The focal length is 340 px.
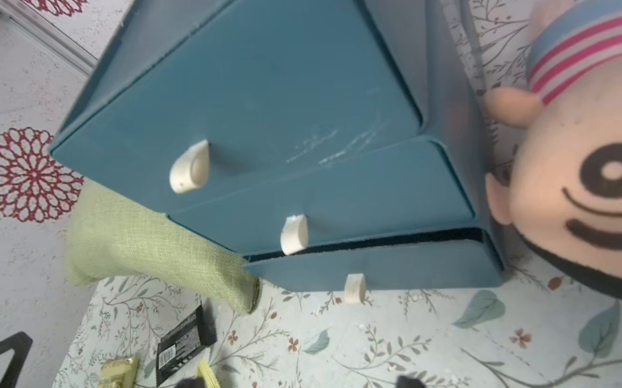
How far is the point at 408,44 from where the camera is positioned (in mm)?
118

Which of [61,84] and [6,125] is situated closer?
[6,125]

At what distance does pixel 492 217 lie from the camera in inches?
7.62

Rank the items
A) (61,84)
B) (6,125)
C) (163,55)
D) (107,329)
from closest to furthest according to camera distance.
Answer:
(163,55) < (107,329) < (6,125) < (61,84)

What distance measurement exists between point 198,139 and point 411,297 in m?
0.194

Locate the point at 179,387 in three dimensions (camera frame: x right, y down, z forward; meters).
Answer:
(-0.035, 0.047, 0.084)

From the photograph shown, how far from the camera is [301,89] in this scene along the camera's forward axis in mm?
118

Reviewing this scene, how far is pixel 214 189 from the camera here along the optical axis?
186 mm

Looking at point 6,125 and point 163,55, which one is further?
point 6,125

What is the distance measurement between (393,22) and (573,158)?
0.107 m

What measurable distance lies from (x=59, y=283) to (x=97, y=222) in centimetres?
36.6

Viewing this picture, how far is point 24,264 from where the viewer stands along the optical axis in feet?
1.958

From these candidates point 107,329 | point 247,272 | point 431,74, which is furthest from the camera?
point 107,329

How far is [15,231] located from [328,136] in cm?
72.5

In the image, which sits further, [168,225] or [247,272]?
[168,225]

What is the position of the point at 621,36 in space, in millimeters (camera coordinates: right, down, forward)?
(162, -77, 185)

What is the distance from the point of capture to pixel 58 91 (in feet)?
2.222

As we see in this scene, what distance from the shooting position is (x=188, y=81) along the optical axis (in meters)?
0.121

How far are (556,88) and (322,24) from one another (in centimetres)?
17.4

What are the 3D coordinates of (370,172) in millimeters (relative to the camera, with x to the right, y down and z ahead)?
(26, -9, 151)

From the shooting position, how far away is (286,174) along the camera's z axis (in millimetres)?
163

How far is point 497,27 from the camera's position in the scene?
332 millimetres

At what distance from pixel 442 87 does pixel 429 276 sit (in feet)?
0.427
